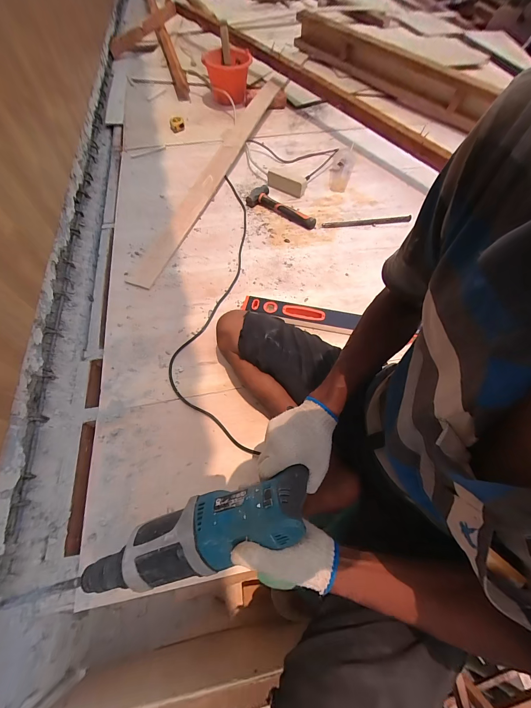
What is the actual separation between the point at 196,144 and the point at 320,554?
4.595ft

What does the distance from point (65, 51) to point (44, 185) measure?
478mm

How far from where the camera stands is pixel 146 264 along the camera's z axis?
0.889 meters

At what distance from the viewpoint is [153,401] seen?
0.700m

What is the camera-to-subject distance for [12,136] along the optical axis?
0.570 metres

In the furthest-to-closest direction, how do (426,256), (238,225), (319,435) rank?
1. (238,225)
2. (319,435)
3. (426,256)

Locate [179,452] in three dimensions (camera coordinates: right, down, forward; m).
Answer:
(-0.197, 0.225, 0.638)

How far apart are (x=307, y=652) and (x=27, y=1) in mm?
1368

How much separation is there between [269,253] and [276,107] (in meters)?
0.964

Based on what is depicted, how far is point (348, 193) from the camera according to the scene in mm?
1088

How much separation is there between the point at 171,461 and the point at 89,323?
485 millimetres

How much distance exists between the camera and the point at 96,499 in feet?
1.910

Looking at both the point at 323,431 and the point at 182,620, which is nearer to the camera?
the point at 323,431

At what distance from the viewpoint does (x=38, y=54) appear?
665mm

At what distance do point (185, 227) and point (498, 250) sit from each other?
3.186 ft

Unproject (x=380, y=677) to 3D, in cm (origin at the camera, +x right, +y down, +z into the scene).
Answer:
(12.6, 35.4, 30.4)

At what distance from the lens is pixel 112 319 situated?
0.779 metres

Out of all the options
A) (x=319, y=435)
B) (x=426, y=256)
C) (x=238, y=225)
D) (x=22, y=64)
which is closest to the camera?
(x=426, y=256)

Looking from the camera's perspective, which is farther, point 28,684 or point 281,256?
point 281,256

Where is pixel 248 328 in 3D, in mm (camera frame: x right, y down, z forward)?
(-38, -57, 630)

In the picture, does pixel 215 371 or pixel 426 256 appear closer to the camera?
pixel 426 256

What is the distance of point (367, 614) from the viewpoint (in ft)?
1.170

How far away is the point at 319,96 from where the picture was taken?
1.313m
